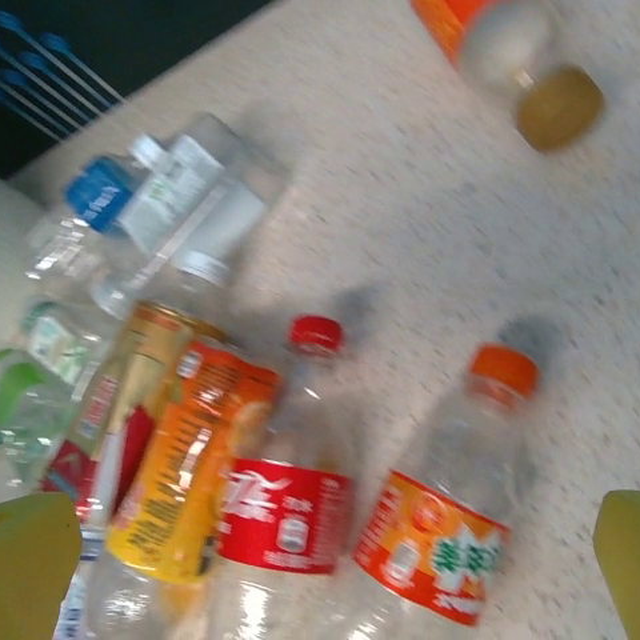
<question>If I want a cropped picture showing the orange label at column 452, row 514 without the yellow label at column 186, row 460, should I cut from the left or right side?</question>
<answer>Left</answer>
<question>If a box is put right beside the orange label at column 452, row 514 on its left-hand side in the picture, is it horizontally closer to the yellow label at column 186, row 460 than the orange label at column 452, row 514 is?</question>
<answer>Yes</answer>
